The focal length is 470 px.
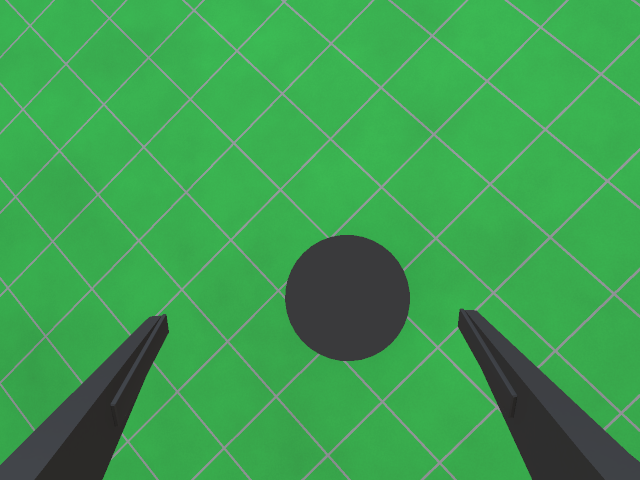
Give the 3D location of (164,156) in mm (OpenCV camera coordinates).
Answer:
(-93, -50, 281)

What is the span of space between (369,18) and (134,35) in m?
0.147

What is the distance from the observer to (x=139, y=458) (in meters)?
0.262

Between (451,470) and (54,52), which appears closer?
(451,470)

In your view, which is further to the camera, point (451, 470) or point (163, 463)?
point (163, 463)

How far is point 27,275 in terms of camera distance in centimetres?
28.7

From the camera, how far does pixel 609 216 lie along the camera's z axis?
0.775 ft

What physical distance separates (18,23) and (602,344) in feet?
1.306

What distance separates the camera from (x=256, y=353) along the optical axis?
10.16 inches

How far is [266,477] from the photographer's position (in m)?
0.250

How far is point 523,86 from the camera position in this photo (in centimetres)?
25.1

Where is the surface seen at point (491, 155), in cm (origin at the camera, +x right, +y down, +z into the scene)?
(9.1, -4.5, 24.9)

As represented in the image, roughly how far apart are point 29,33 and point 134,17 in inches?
2.93

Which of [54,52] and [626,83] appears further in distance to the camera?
[54,52]

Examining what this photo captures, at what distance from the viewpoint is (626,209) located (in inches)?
9.27

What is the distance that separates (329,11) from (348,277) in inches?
6.80

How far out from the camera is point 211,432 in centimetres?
25.7
